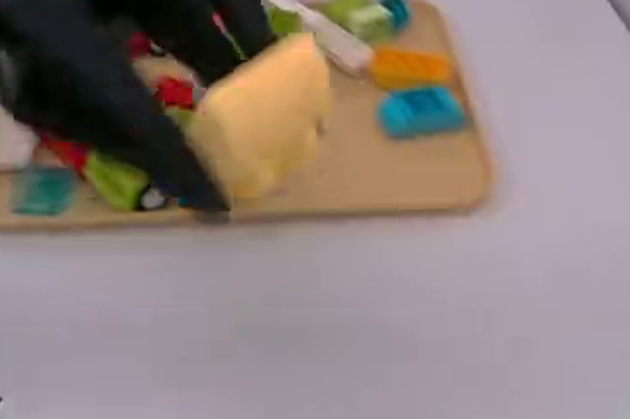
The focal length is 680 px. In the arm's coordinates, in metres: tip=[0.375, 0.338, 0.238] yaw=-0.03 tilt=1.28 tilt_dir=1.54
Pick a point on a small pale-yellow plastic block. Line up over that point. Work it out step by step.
Small pale-yellow plastic block: at (256, 124)
Where the gripper would land: below the picture
Gap right in the picture ~ -0.016 m
Gap up in the picture ~ 0.079 m
Picture right, in the arm's axes = (cos(yaw), sin(yaw)) = (cos(-0.03), sin(-0.03)) = (1.000, -0.030)
Picture up, in the arm's axes = (-sin(yaw), cos(yaw)) = (0.030, 1.000)
Move = gap right * picture right + gap up * picture up = -0.016 * (1.000, -0.030) + 0.079 * (0.030, 1.000) = (-0.014, 0.079) m
New position = tip + move = (0.375, 0.338) + (-0.014, 0.079) = (0.361, 0.417) m
Length of the move = sqrt((-0.014)**2 + 0.079**2) = 0.080 m
Lined up before the move (within 0.02 m)? 0.080 >= 0.02, so no
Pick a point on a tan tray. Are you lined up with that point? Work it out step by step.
Tan tray: at (368, 172)
Where the gripper would land: below the picture
Gap right in the picture ~ 0.036 m
Gap up in the picture ~ 0.314 m
Picture right, in the arm's axes = (cos(yaw), sin(yaw)) = (cos(-0.03), sin(-0.03)) = (1.000, -0.030)
Picture up, in the arm's axes = (-sin(yaw), cos(yaw)) = (0.030, 1.000)
Move = gap right * picture right + gap up * picture up = 0.036 * (1.000, -0.030) + 0.314 * (0.030, 1.000) = (0.045, 0.313) m
New position = tip + move = (0.375, 0.338) + (0.045, 0.313) = (0.420, 0.651) m
Length of the move = sqrt(0.045**2 + 0.313**2) = 0.316 m
Lined up (within 0.02 m)? 0.316 >= 0.02, so no
